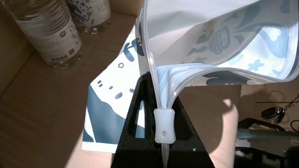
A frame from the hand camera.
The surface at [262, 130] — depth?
0.801 metres.
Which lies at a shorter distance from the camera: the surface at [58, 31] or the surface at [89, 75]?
The surface at [58, 31].
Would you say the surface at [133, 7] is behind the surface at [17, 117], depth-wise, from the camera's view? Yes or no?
Yes.
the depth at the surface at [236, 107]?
0.296 metres.
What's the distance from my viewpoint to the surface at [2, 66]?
0.271 metres.
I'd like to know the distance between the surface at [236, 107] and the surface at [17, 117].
0.323 metres.
